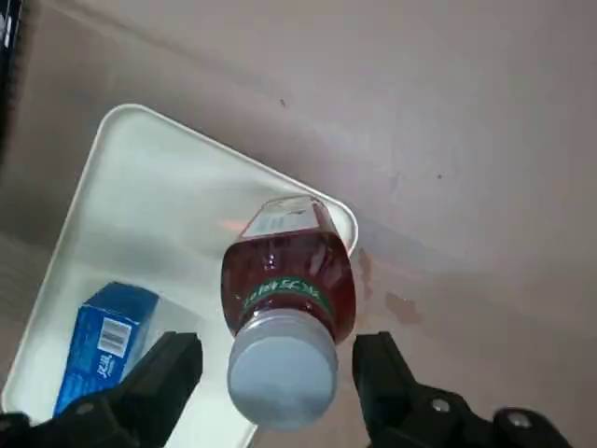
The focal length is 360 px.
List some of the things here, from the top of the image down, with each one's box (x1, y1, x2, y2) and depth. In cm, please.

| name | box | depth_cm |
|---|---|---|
| white tray | [2, 105, 357, 448] | 35.6 |
| red bottle with white cap | [221, 196, 355, 430] | 15.9 |
| blue box | [54, 283, 159, 415] | 32.2 |

